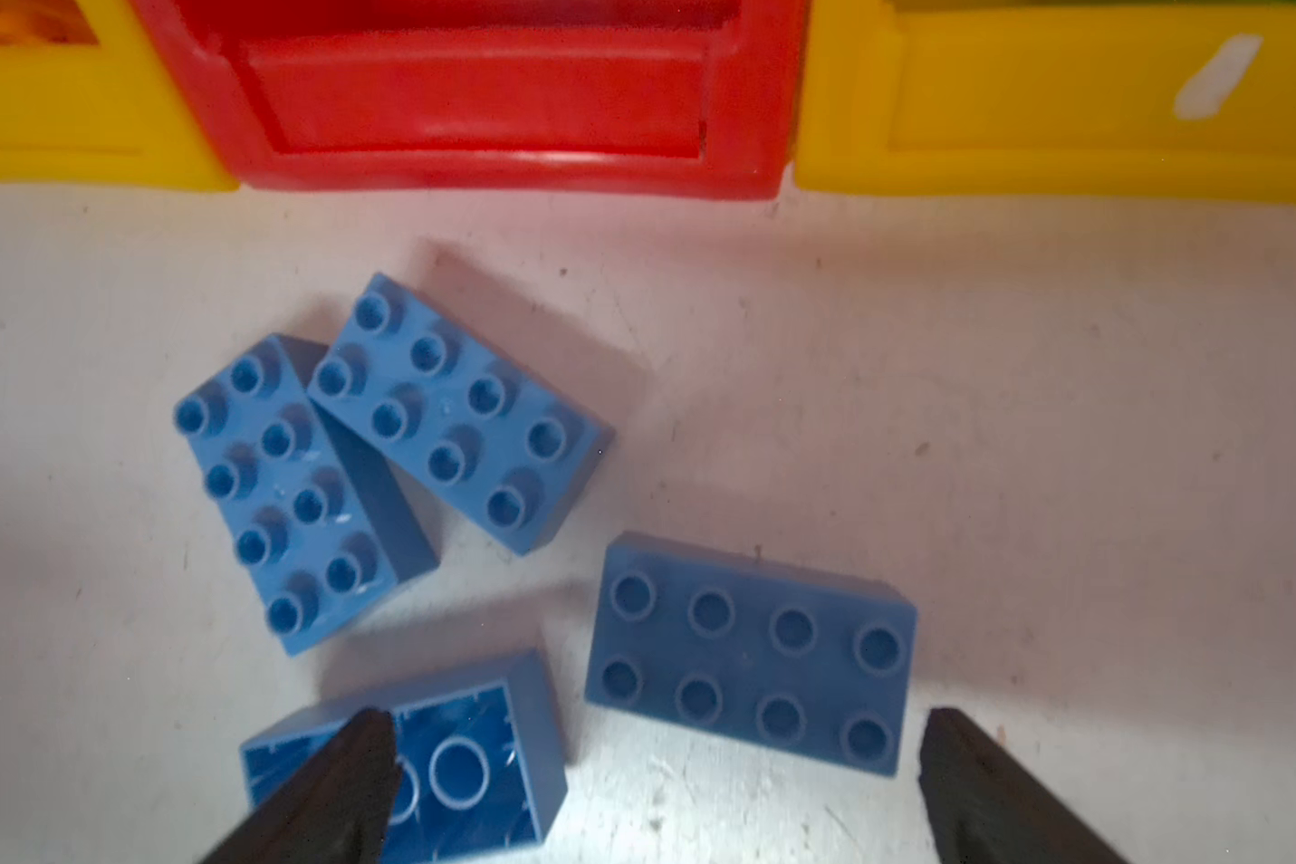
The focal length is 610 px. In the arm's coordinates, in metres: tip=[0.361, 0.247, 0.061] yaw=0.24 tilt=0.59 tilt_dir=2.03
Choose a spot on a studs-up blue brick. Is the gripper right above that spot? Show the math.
Studs-up blue brick: at (753, 652)
Where the gripper would land: (683, 677)
Error right in the image ≈ 0.014 m
Error up in the image ≈ 0.006 m
Image right, in the arm's axes = (cos(yaw), sin(yaw)) = (cos(0.24), sin(0.24)) = (0.971, 0.238)
Image up, in the arm's axes = (-sin(yaw), cos(yaw)) = (-0.238, 0.971)
Move = error right × image right + error up × image up = 0.014 × (0.971, 0.238) + 0.006 × (-0.238, 0.971) = (0.012, 0.009) m
Target = tip + move = (0.361, 0.247) + (0.012, 0.009) = (0.373, 0.256) m
Length of the move = √(0.012² + 0.009²) = 0.015 m
Lined up (within 0.02 m)? 0.015 < 0.02, so yes
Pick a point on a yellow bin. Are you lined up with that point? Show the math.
Yellow bin: at (971, 86)
Where the gripper would land: (683, 677)
Error right in the image ≈ 0.053 m
Error up in the image ≈ 0.103 m
Image right, in the arm's axes = (cos(yaw), sin(yaw)) = (cos(0.24), sin(0.24)) = (0.971, 0.238)
Image up, in the arm's axes = (-sin(yaw), cos(yaw)) = (-0.238, 0.971)
Move = error right × image right + error up × image up = 0.053 × (0.971, 0.238) + 0.103 × (-0.238, 0.971) = (0.027, 0.113) m
Target = tip + move = (0.361, 0.247) + (0.027, 0.113) = (0.388, 0.360) m
Length of the move = √(0.027² + 0.113²) = 0.116 m
Lined up (within 0.02 m)? 0.116 ≥ 0.02, so no
